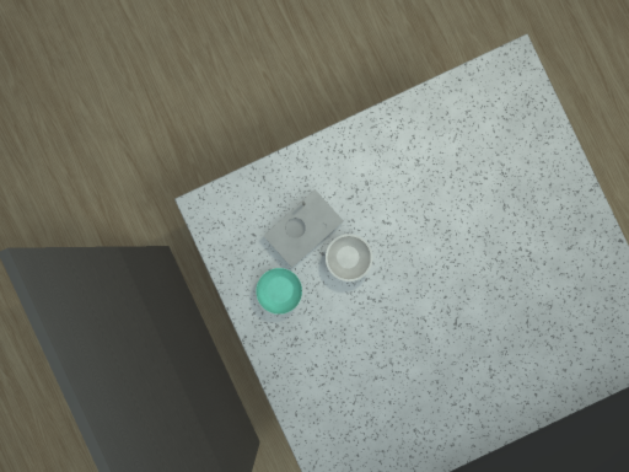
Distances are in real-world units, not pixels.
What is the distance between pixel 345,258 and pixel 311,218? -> 11.9 centimeters.
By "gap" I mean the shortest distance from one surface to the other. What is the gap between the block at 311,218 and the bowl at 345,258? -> 2.0 centimeters.
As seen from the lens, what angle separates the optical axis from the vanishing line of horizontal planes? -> 89 degrees.
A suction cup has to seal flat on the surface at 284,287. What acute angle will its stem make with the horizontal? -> 89 degrees.
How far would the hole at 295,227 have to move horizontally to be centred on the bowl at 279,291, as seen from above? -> 14.1 centimeters.
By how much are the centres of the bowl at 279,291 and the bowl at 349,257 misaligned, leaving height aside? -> 16.7 centimeters.
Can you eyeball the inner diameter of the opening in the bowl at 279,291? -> 9.9 centimeters.
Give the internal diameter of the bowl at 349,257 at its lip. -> 9.2 centimeters.
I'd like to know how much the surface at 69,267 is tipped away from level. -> 90 degrees.
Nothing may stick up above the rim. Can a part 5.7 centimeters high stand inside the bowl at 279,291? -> No.
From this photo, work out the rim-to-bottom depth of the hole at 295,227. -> 1.6 centimeters.
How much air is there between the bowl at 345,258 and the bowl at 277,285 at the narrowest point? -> 6.8 centimeters.
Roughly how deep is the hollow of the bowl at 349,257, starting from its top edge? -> 4.2 centimeters.
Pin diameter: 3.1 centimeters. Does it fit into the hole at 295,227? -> Yes.
